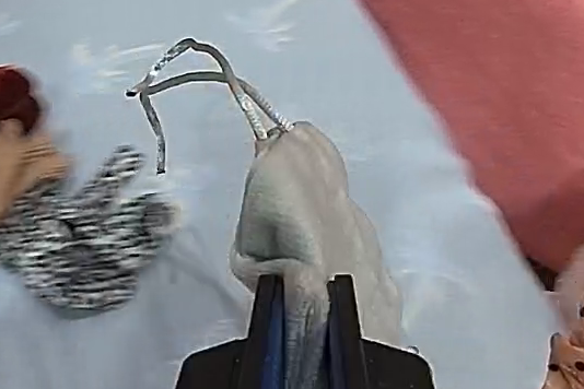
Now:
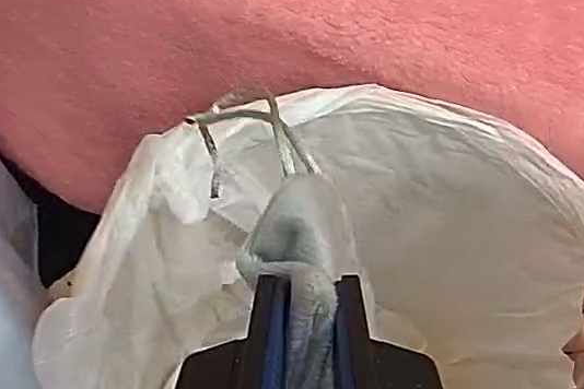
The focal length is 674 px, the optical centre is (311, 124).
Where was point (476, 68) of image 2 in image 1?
out of view
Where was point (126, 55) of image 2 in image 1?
[581, 93]
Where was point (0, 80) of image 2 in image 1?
[424, 82]
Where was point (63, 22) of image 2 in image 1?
[528, 49]
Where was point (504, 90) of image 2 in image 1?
out of view
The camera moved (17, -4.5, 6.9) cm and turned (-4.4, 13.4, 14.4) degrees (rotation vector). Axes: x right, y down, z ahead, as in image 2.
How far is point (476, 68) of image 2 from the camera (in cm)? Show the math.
In image 1: out of view, so can't triangulate
Depth by eye ≈ 32.4 cm
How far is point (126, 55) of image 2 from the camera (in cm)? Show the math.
In image 1: (581, 93)
Lens distortion: too large to triangulate
Depth by eye ≈ 37.6 cm
